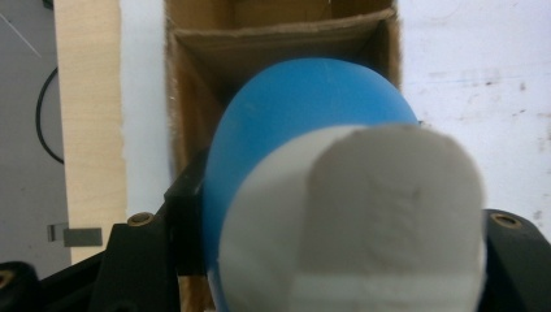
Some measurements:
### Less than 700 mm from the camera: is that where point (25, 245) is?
no

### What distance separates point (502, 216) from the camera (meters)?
roughly 0.082 m

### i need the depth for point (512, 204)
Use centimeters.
roughly 27.4 cm

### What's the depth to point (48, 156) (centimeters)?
roughly 102.0 cm

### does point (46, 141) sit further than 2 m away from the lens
no

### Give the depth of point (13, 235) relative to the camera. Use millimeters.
roughly 1038 mm

